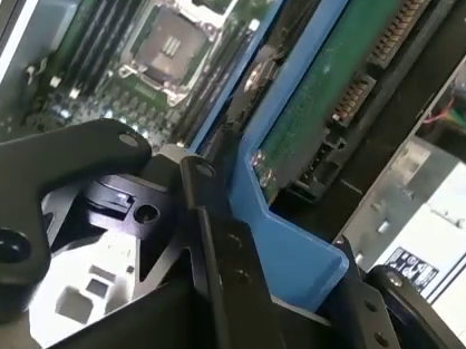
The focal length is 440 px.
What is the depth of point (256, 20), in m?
0.44
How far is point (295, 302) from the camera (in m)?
0.11
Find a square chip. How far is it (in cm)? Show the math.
Location: (173, 42)
Endpoints: (155, 80), (185, 19)
Apparent size = sqrt((185 - 155)**2 + (80 - 19)**2) = 68 px
True size ~ 6.8 cm
Depth = focal length * true size / apparent size = 440 * 6.8 / 68 = 44.0 cm
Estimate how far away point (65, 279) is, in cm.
54.2
